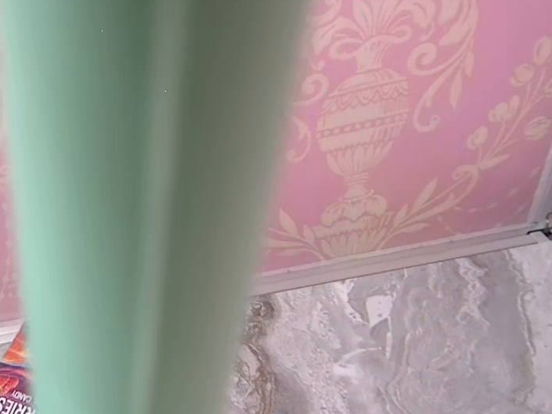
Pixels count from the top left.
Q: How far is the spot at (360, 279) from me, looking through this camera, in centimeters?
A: About 52.1cm from the camera.
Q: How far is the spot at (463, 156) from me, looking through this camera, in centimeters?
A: About 57.6cm from the camera.
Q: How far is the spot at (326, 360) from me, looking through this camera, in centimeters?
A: About 45.2cm from the camera.
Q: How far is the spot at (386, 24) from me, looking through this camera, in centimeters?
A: About 47.0cm from the camera.
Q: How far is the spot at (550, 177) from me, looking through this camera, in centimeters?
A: About 61.7cm from the camera.
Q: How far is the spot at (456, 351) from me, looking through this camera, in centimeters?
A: About 46.7cm from the camera.
